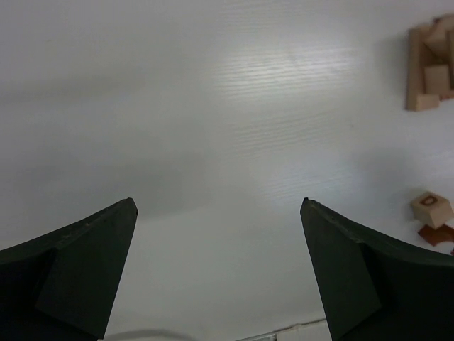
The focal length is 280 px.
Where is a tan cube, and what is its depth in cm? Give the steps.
Pixel: (433, 209)
Edge pixels: (423, 195), (441, 225)
Size in the image = √((441 - 423)² + (225 - 195)²) = 35 px
Physical size ≈ 4.2 cm
Depth = focal length · physical size / size in the image = 280 · 4.2 / 35 = 33.6 cm
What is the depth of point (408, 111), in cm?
32.8
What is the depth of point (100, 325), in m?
0.110
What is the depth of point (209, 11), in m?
0.264
